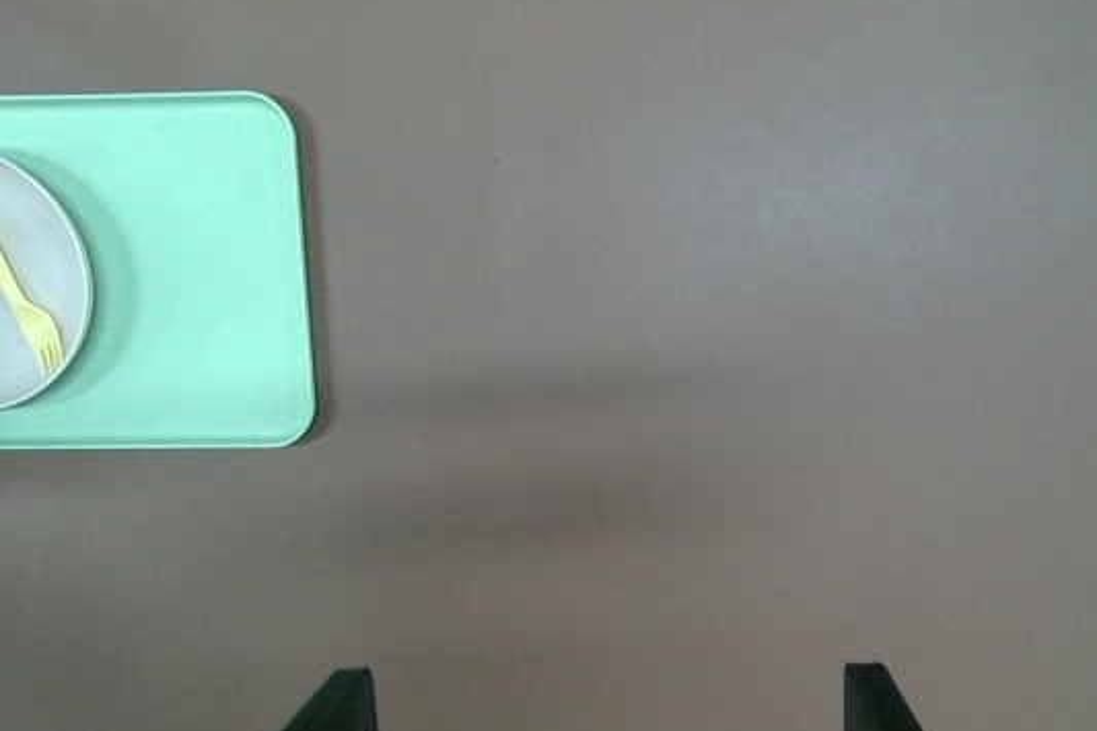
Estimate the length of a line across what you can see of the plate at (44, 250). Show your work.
Actual size: about 5.7 cm
Opposite edges: (17, 284), (91, 284)
Apparent size = 91 - 17 = 74 px
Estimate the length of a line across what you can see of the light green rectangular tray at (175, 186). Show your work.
Actual size: about 26.6 cm
Opposite edges: (157, 95), (157, 445)
Apparent size = 445 - 95 = 350 px
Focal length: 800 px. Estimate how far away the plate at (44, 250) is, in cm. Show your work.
Distance = focal length * actual size / apparent size = 800 * 5.7 / 74 = 61.6 cm
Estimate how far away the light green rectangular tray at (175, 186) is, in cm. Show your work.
Distance = focal length * actual size / apparent size = 800 * 26.6 / 350 = 60.8 cm
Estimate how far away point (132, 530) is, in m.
0.64
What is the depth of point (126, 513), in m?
0.63
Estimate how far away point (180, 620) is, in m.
0.64
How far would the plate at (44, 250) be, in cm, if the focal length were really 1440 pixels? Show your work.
Distance = focal length * actual size / apparent size = 1440 * 5.7 / 74 = 110.9 cm
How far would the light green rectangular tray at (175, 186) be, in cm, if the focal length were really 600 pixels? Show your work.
Distance = focal length * actual size / apparent size = 600 * 26.6 / 350 = 45.6 cm
